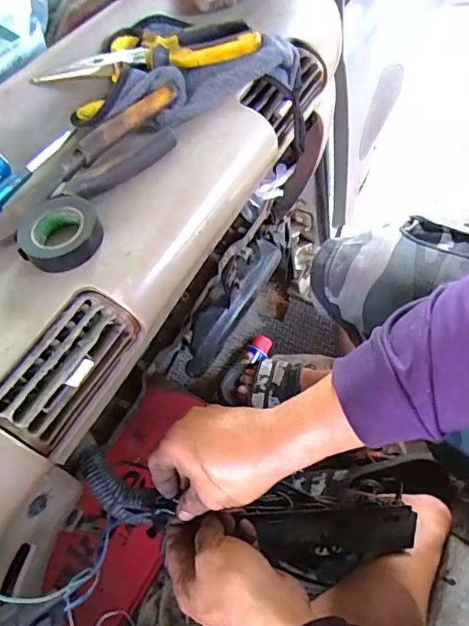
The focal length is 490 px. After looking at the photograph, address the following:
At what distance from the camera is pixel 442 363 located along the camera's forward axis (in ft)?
1.040

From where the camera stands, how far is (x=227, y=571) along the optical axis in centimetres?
36.0

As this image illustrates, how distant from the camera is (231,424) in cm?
38.9

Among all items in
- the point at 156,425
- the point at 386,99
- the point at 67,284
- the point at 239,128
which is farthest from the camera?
the point at 386,99

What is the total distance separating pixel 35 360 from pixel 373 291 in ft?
0.885

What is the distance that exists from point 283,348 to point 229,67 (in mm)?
611

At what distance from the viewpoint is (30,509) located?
342 mm

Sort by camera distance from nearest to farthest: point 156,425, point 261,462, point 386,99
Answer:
point 261,462
point 156,425
point 386,99

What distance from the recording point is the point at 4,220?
35.9cm

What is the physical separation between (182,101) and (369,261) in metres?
0.208

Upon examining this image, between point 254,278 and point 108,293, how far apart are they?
438 mm

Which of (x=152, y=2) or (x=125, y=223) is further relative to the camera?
(x=152, y=2)

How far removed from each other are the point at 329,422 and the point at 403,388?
2.26 inches

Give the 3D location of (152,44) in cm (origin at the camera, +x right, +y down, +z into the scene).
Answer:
(-7.2, -23.4, 42.6)

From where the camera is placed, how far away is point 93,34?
0.443 meters

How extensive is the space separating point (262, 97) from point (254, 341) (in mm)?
545

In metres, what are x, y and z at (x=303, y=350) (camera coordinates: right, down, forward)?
(0.134, 0.073, 0.959)

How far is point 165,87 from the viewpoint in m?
0.398

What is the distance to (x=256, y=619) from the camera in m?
0.337

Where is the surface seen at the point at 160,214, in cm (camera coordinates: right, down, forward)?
(-5.5, -7.4, 36.6)

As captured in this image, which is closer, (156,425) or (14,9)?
(14,9)

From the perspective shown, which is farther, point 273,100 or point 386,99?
point 386,99

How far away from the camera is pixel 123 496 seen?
0.435 m
